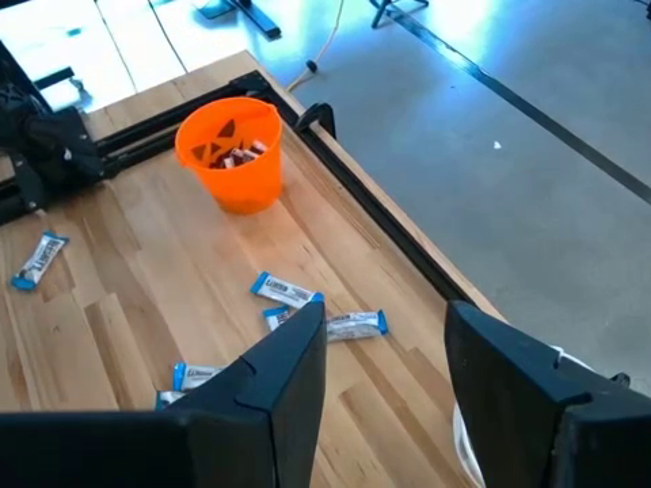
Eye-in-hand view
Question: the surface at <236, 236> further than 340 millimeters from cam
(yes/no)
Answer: Yes.

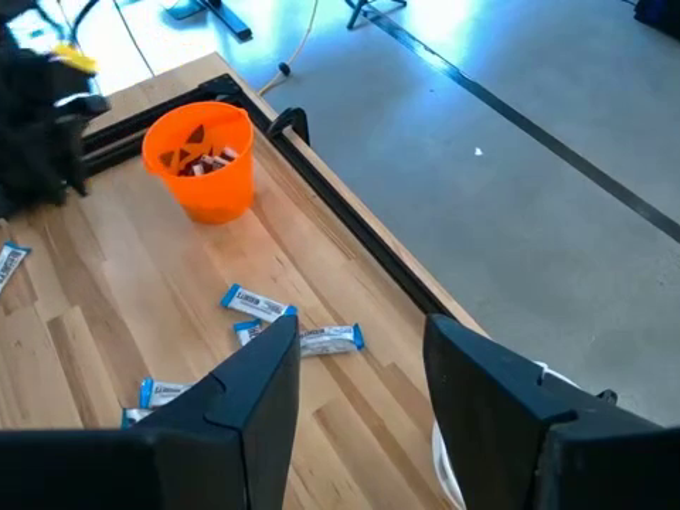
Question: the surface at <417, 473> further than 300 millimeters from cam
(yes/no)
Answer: Yes.

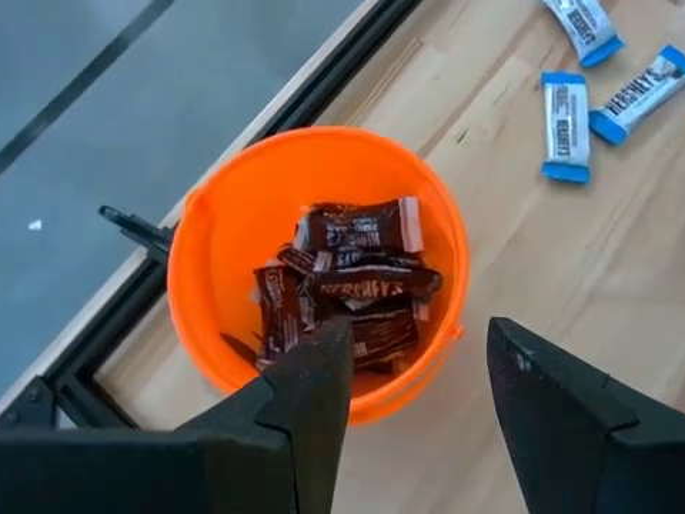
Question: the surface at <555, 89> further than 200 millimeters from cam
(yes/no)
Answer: Yes.

